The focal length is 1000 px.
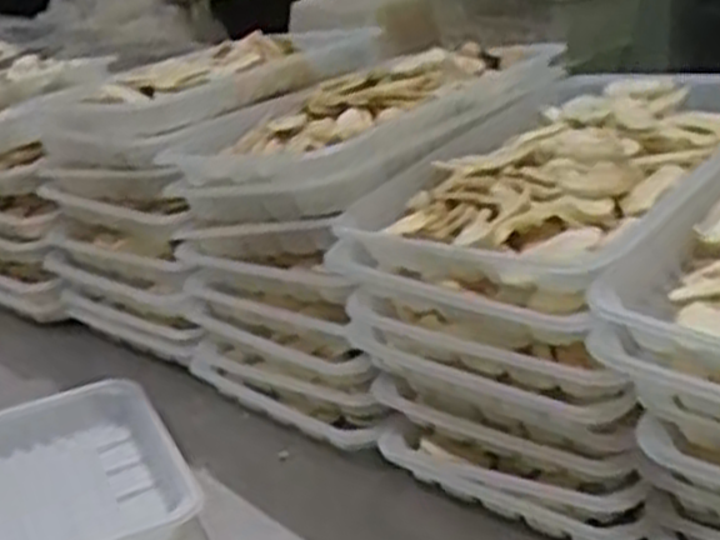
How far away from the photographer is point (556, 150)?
522 millimetres

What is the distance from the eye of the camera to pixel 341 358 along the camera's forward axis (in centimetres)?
58.6

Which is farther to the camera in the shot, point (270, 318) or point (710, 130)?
point (270, 318)

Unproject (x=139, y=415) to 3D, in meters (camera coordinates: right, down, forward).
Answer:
(-0.138, 0.091, 0.629)

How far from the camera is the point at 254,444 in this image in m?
0.61

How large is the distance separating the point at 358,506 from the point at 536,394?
0.14 m

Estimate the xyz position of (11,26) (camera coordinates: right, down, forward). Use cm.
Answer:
(-63.2, -44.2, 183.6)

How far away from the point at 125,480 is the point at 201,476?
4.7 cm

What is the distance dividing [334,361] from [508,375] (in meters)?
0.15

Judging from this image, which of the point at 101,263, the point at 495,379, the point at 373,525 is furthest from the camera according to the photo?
the point at 101,263

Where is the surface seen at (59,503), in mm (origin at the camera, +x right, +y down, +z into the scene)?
(-176, 137, 591)

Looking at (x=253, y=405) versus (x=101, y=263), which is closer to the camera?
(x=253, y=405)

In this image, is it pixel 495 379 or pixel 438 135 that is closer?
pixel 495 379

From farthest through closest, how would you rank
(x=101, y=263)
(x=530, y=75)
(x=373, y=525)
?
(x=101, y=263)
(x=530, y=75)
(x=373, y=525)

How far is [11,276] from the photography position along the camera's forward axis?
79.3cm

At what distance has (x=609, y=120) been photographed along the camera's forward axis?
55.1 centimetres

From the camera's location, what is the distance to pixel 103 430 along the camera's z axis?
627mm

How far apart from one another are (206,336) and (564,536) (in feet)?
0.88

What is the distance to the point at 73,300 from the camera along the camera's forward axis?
29.31 inches

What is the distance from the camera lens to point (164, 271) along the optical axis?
26.32 inches

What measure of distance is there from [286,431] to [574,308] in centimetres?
24.6

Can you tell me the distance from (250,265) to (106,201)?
147mm

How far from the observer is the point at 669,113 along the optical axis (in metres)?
0.55
